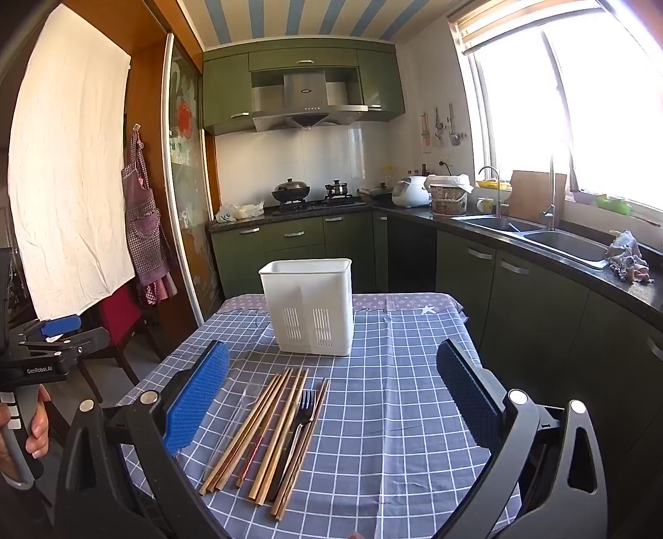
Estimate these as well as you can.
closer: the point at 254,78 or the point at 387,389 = point at 387,389
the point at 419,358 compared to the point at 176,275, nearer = point at 419,358
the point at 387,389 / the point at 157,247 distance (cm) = 137.0
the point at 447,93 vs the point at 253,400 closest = point at 253,400
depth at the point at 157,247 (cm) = 117.9
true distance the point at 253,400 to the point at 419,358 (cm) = 27.5
